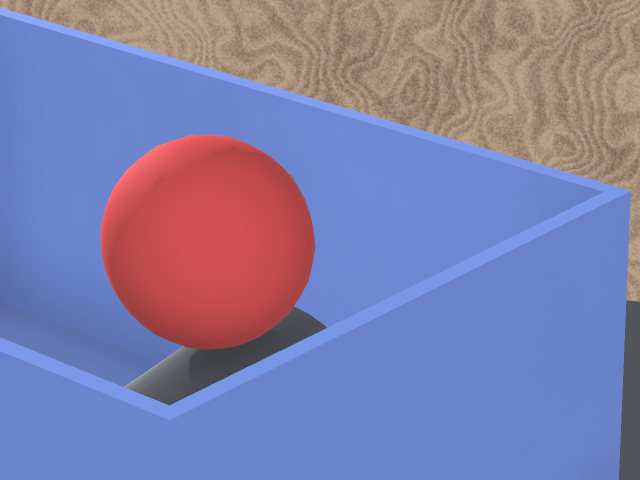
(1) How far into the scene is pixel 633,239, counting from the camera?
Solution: 132.3 centimeters
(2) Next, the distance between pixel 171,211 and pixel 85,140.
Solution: 18.7 centimeters
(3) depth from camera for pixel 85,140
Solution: 94.4 centimeters
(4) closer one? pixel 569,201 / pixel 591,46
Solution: Pixel 569,201
